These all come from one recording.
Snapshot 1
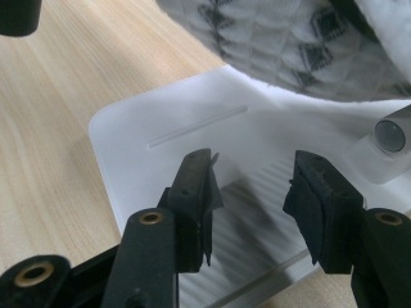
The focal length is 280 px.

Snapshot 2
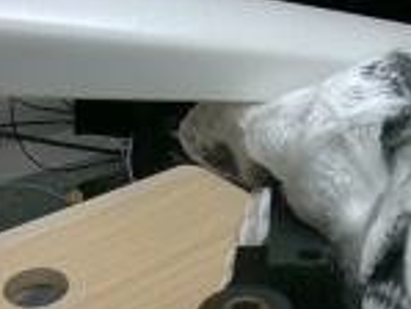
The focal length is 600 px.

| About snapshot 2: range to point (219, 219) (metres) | 0.607 |
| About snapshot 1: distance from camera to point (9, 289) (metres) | 0.054 |
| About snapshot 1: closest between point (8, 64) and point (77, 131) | point (77, 131) |
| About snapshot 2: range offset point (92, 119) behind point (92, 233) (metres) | 1.196 |
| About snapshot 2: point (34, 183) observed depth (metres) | 1.825 |
